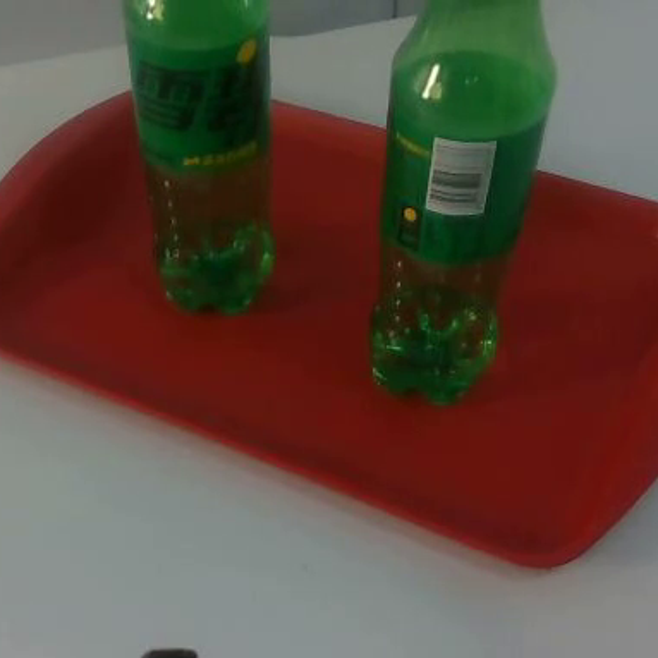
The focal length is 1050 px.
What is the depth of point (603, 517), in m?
0.449
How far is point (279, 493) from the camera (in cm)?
48.2
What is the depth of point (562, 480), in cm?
48.0
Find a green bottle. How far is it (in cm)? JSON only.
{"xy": [475, 76], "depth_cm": 38.2}
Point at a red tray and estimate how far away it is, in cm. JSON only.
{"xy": [524, 471], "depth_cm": 48.4}
